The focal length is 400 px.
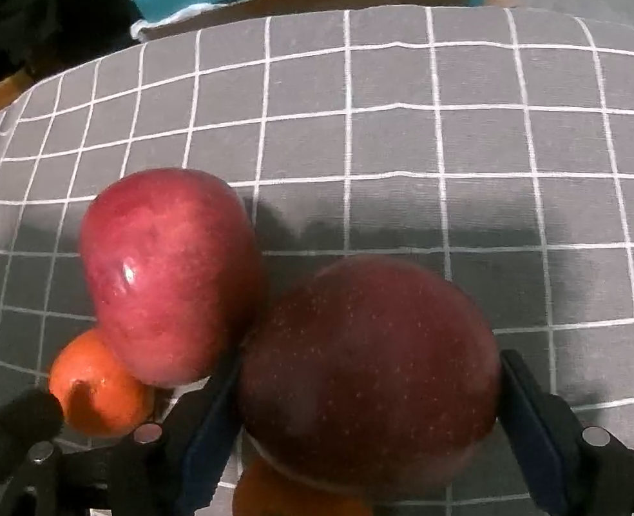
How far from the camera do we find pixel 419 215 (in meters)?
0.154

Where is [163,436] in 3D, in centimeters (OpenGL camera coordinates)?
(-3.4, -3.8, -7.6)

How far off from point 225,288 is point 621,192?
0.530ft

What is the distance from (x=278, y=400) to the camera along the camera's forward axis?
0.084 metres

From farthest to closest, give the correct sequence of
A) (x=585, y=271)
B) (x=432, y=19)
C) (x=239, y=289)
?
(x=432, y=19)
(x=585, y=271)
(x=239, y=289)

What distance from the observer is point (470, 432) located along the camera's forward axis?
7.9cm

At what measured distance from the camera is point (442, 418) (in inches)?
2.98

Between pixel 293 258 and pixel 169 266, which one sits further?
pixel 293 258

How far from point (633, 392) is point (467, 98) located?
0.469 ft

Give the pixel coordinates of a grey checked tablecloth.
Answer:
(518, 172)

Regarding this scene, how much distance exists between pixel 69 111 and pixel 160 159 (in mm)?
99

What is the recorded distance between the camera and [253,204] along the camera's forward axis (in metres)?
0.172

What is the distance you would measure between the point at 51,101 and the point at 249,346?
247mm

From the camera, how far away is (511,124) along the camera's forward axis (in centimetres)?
15.0

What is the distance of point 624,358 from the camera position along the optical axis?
0.117 m

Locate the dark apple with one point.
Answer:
(369, 378)

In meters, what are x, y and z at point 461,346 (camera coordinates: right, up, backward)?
(0.031, -0.020, -0.082)

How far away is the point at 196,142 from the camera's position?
0.612 feet

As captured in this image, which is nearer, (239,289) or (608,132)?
(239,289)
